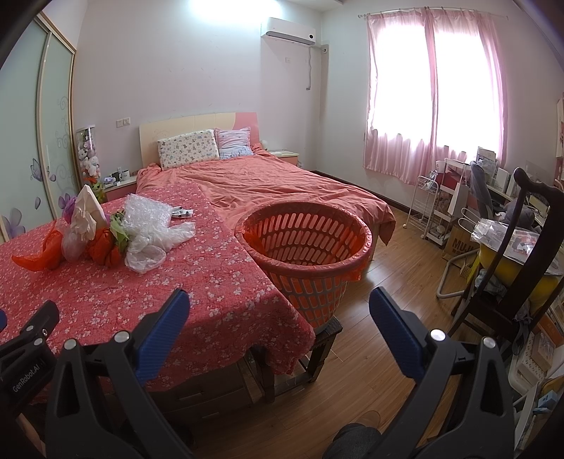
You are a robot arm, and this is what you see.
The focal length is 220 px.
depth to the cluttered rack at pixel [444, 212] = 161 cm
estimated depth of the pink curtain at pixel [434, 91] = 148 cm
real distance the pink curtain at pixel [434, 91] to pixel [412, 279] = 192 cm
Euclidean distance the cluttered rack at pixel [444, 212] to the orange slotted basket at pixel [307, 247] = 179 cm
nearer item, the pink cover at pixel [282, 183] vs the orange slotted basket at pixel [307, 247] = the orange slotted basket
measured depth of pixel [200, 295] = 25 cm
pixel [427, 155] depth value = 184 cm
